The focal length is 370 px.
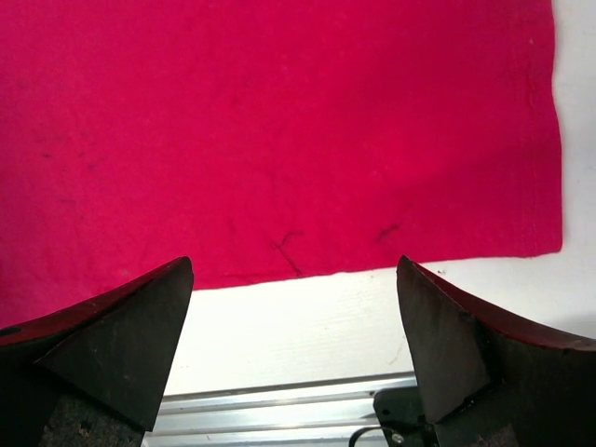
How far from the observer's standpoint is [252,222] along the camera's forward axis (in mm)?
305

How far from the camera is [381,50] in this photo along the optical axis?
23.7 cm

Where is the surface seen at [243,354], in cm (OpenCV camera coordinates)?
(-6.0, 12.9, 35.4)

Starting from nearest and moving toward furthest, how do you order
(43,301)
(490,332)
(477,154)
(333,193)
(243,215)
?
(490,332)
(477,154)
(333,193)
(243,215)
(43,301)

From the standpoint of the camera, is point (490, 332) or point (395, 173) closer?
point (490, 332)

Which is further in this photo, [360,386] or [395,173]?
[360,386]

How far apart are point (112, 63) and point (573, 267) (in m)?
0.380

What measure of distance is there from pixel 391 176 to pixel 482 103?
7.3 centimetres

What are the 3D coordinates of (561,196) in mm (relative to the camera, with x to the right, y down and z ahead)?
(165, -17, 234)

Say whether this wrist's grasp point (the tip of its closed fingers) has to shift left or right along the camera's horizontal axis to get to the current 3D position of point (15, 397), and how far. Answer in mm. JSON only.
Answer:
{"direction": "left", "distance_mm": 43}

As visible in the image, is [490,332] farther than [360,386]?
No

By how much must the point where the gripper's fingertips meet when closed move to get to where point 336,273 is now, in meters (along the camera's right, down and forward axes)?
(0.030, 0.023, 0.148)

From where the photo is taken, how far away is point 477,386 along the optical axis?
78mm

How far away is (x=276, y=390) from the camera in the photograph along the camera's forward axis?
1.170 ft

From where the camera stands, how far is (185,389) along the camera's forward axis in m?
0.395

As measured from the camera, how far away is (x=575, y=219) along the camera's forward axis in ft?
0.774

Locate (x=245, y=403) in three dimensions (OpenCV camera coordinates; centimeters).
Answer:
(-6.2, 18.7, 37.4)

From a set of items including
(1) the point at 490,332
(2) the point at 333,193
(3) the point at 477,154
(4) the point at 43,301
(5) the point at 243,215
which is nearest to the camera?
(1) the point at 490,332

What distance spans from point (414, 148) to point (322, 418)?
0.872 feet

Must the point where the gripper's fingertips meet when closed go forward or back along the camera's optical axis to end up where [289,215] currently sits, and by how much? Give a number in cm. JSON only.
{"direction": "forward", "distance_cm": 14.4}

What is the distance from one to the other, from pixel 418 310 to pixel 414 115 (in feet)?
0.538

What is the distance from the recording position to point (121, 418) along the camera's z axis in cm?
9.3

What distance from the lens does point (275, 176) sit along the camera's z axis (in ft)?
0.941

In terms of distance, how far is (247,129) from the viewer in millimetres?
281

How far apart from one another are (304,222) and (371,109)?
0.099 metres

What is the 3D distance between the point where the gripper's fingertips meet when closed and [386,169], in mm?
140

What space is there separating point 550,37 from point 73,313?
0.266 meters
